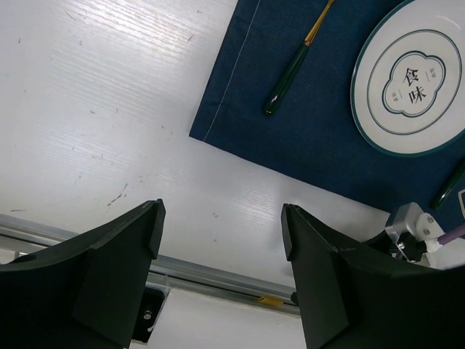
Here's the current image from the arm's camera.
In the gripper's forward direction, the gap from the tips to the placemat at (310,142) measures 17.3 centimetres.
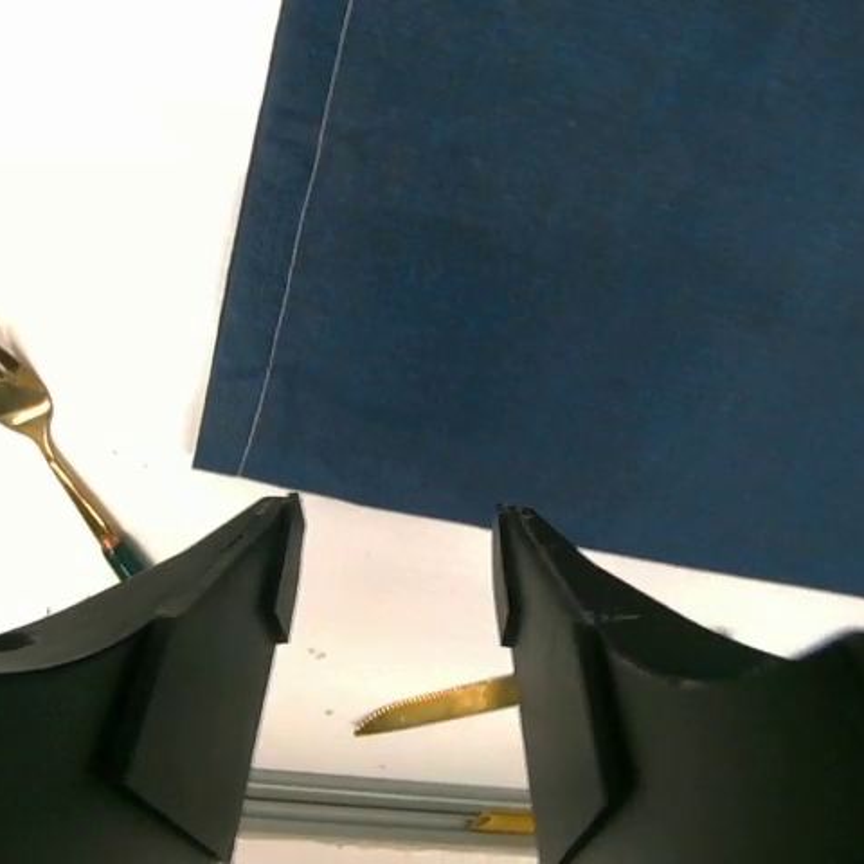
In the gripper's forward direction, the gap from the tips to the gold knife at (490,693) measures 4.5 centimetres.
